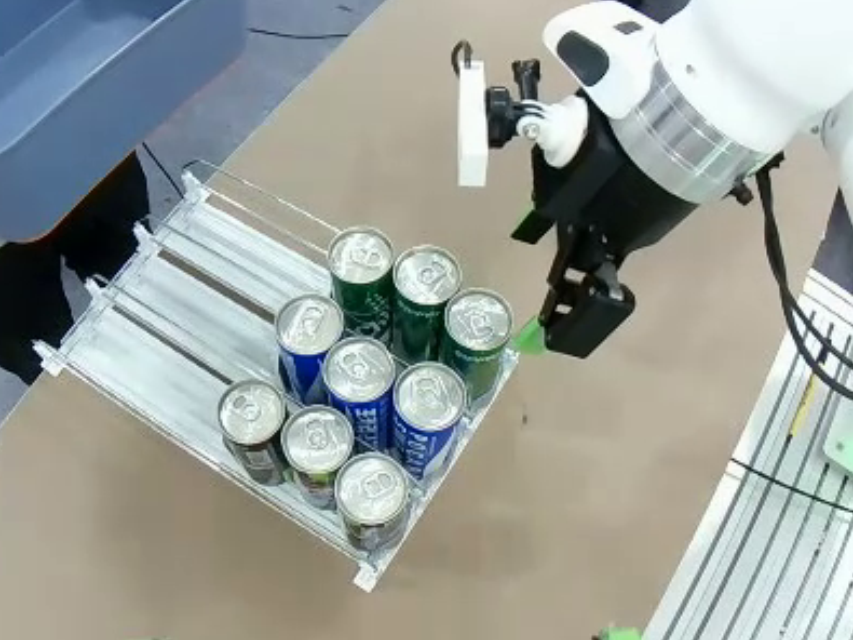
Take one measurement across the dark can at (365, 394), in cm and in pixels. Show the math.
Actual size ≈ 4.3 cm
Opposite edges: (329, 394), (389, 394)
Size in pixels = 389 − 329 = 60 px
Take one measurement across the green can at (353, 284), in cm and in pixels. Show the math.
Actual size ≈ 4.4 cm
Opposite edges: (333, 284), (391, 284)
Size in pixels = 391 − 333 = 58 px
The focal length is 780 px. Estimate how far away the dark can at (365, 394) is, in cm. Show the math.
Distance = focal length × actual size ÷ size in pixels = 780 × 4.3 ÷ 60 = 55.9 cm
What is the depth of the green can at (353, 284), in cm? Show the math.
Distance = focal length × actual size ÷ size in pixels = 780 × 4.4 ÷ 58 = 59.2 cm
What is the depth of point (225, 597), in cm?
63.2
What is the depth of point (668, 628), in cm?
75.4
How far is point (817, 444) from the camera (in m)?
0.827
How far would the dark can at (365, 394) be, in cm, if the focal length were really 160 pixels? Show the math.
Distance = focal length × actual size ÷ size in pixels = 160 × 4.3 ÷ 60 = 11.5 cm
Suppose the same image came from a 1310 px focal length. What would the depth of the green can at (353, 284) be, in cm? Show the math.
Distance = focal length × actual size ÷ size in pixels = 1310 × 4.4 ÷ 58 = 99.4 cm
